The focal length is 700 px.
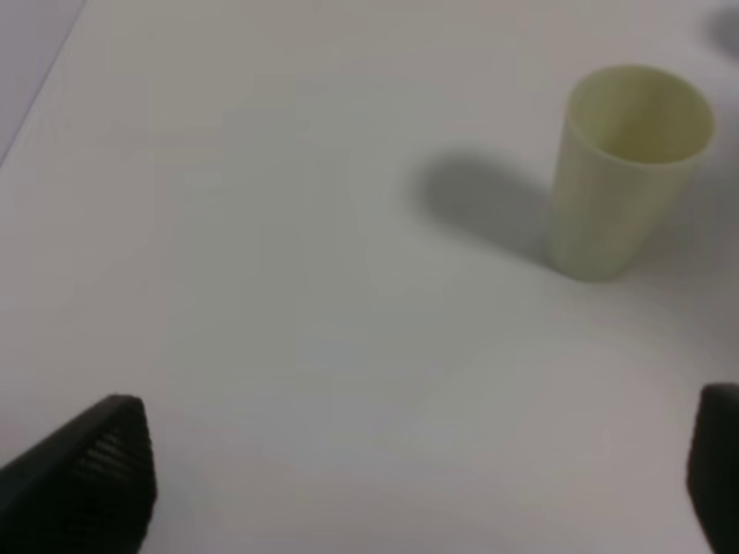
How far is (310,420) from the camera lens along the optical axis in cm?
34.0

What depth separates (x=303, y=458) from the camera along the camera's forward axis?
0.328 metres

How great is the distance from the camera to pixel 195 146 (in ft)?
1.456

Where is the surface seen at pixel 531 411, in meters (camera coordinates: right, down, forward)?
(0.076, 0.064, 0.345)

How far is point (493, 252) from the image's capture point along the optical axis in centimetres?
39.9

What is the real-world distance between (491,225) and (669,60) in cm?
19.4

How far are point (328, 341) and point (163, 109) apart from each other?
20.8 centimetres

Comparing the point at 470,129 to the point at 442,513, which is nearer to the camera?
the point at 442,513

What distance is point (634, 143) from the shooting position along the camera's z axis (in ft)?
1.159

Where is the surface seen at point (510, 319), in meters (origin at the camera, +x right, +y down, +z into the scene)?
(0.072, 0.020, 0.375)

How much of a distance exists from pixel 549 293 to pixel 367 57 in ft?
0.716

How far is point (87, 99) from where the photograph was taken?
468 mm

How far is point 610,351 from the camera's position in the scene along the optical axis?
0.365 meters

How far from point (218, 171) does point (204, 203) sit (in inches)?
1.02

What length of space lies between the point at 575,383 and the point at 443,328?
0.235 ft

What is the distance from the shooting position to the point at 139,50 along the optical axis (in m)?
0.494

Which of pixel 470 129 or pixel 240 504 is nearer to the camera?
pixel 240 504

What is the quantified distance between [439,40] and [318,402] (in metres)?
0.286

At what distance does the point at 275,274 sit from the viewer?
0.391m

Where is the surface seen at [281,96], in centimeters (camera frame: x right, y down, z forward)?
(-6.3, -12.3, 46.7)
